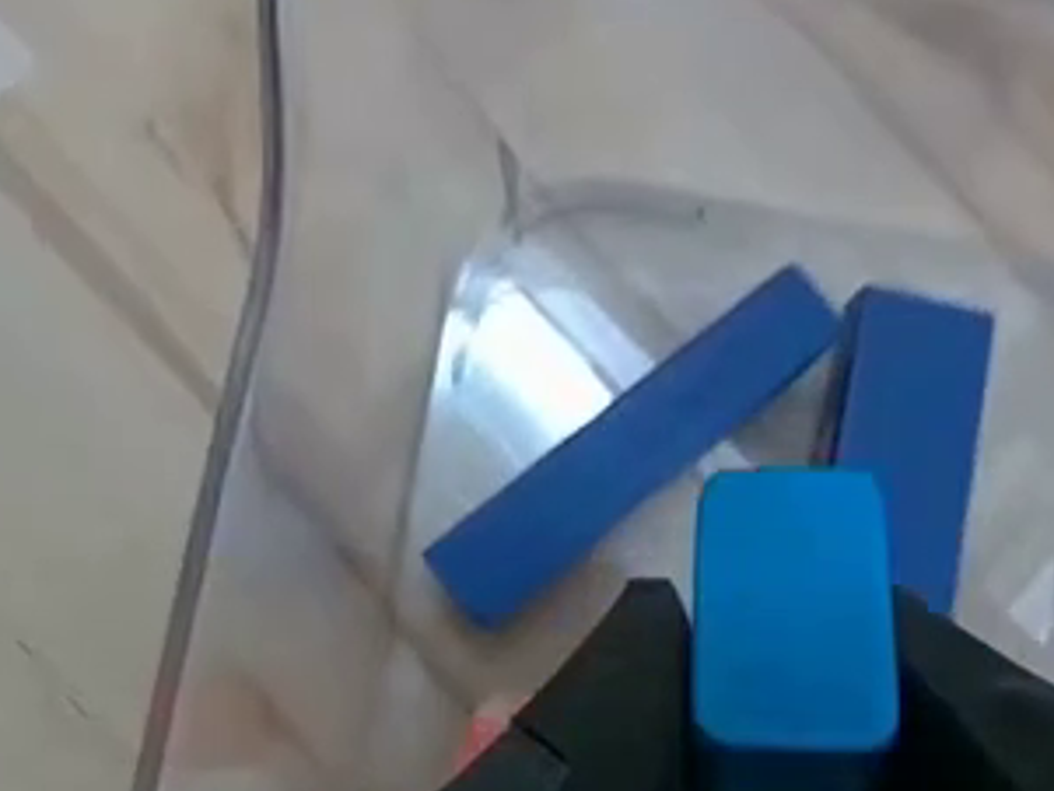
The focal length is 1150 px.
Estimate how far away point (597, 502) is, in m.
0.177
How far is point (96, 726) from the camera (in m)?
0.188
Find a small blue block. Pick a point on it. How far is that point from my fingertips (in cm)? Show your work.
Where the fingertips would meet: at (776, 633), depth: about 10.9 cm
Small blue block: at (915, 341), depth: about 19.3 cm
Ahead = object depth - fingertip depth = 19.3 - 10.9 = 8.4 cm
Right of the fingertips: about 3.2 cm
Down from the fingertips: about -3.5 cm
Total distance = sqrt(ahead^2 + right^2 + down^2) = sqrt(8.4^2 + 3.2^2 + (-3.5)^2) = 9.6 cm
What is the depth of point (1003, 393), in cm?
21.4
